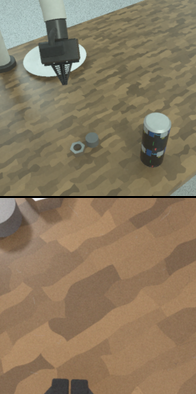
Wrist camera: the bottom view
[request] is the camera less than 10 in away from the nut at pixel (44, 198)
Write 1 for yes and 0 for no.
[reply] 1
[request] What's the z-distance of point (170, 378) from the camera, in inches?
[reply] It's about 7.4 in away.
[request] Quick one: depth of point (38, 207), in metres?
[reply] The camera is 0.206 m from point (38, 207).
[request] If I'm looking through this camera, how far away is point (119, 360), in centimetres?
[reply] 18.8 cm from the camera.
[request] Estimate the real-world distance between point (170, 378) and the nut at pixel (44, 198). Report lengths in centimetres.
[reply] It comes to 16.1 cm.
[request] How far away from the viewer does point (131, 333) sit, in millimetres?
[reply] 193 mm or so.
